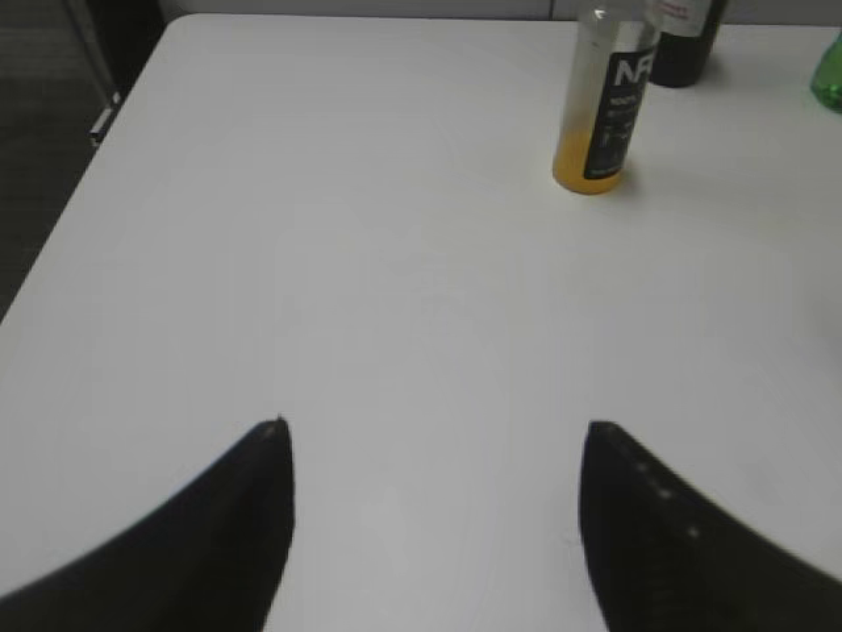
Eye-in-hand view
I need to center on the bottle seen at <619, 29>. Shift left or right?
Going by the photo, right.

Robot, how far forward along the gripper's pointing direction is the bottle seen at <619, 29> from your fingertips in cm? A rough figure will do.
Around 34 cm forward.

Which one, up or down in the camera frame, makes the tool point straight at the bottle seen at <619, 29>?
Shift up, then it points at the bottle seen at <619, 29>.

